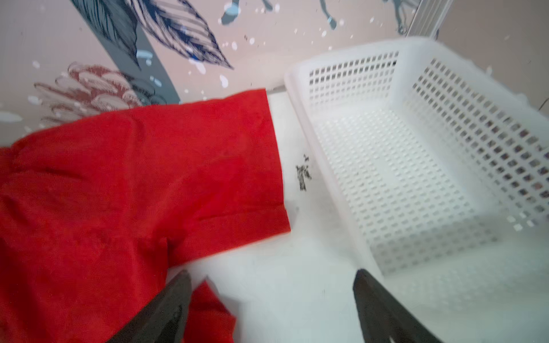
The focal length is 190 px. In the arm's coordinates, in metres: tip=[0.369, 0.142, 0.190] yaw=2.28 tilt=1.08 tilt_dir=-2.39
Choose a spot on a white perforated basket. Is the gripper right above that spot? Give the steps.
White perforated basket: pixel (429, 144)
Spot straight below the gripper: (282, 298)
Error right in the picture ≈ 0.266 m
Error up in the picture ≈ 0.208 m
Picture right, in the arm's axes = (cos(yaw), sin(yaw)) = (cos(2.28), sin(2.28)) = (-0.651, 0.759)
Picture up, in the arm's axes = (-sin(yaw), cos(yaw)) = (-0.759, -0.651)
Move = error right × picture right + error up × picture up = 0.266 × (-0.651, 0.759) + 0.208 × (-0.759, -0.651) = (-0.331, 0.066) m
Target = tip + move = (0.369, 0.142) + (-0.331, 0.066) = (0.038, 0.208) m
Length of the move = √((-0.331)² + 0.066²) = 0.338 m
Lined up (within 0.02 m)? 0.338 ≥ 0.02, so no
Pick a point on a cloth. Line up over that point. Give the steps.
Cloth: pixel (136, 191)
Spot straight below the gripper: (282, 298)
Error right in the picture ≈ -0.245 m
Error up in the picture ≈ 0.150 m
Picture right, in the arm's axes = (cos(yaw), sin(yaw)) = (cos(2.28), sin(2.28)) = (-0.651, 0.759)
Picture up, in the arm's axes = (-sin(yaw), cos(yaw)) = (-0.759, -0.651)
Move = error right × picture right + error up × picture up = -0.245 × (-0.651, 0.759) + 0.150 × (-0.759, -0.651) = (0.046, -0.284) m
Target = tip + move = (0.369, 0.142) + (0.046, -0.284) = (0.415, -0.142) m
Length of the move = √(0.046² + (-0.284)²) = 0.288 m
Lined up before moving (within 0.02 m)? 0.288 ≥ 0.02, so no
